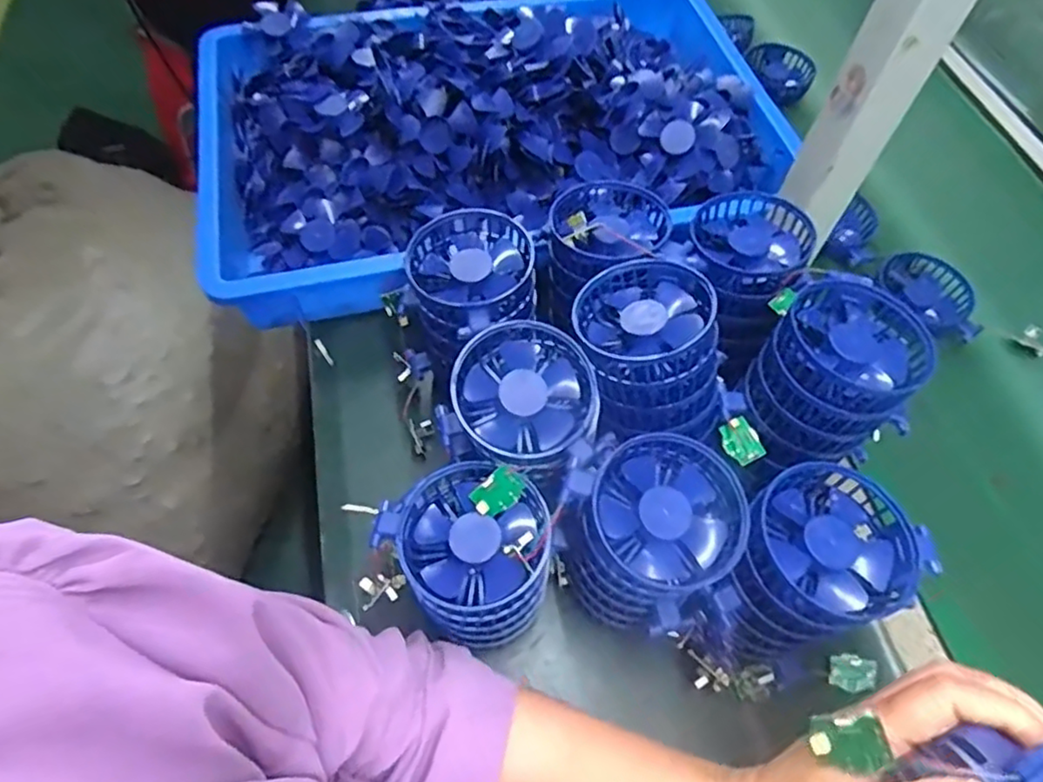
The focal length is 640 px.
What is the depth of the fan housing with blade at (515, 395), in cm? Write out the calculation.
Endpoints: (449, 395), (599, 395)
Physical size: about 9.6 cm
Apparent size = 599 - 449 = 150 px
Depth = focal length * physical size / apparent size = 640 * 9.6 / 150 = 41.0 cm
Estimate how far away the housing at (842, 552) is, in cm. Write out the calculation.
Endpoints: (775, 624), (932, 543)
Physical size: about 10.3 cm
Apparent size = sqrt((932 - 775)^2 + (624 - 543)^2) = 177 px
Depth = focal length * physical size / apparent size = 640 * 10.3 / 177 = 37.2 cm
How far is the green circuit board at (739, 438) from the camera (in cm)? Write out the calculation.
Endpoints: (728, 420), (752, 463)
Physical size: about 3.5 cm
Apparent size = sqrt((752 - 728)^2 + (463 - 420)^2) = 49 px
Depth = focal length * physical size / apparent size = 640 * 3.5 / 49 = 45.7 cm
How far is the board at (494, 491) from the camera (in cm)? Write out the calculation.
Endpoints: (477, 512), (519, 473)
Physical size: about 3.5 cm
Apparent size = sqrt((519 - 477)^2 + (512 - 473)^2) = 57 px
Depth = focal length * physical size / apparent size = 640 * 3.5 / 57 = 39.3 cm
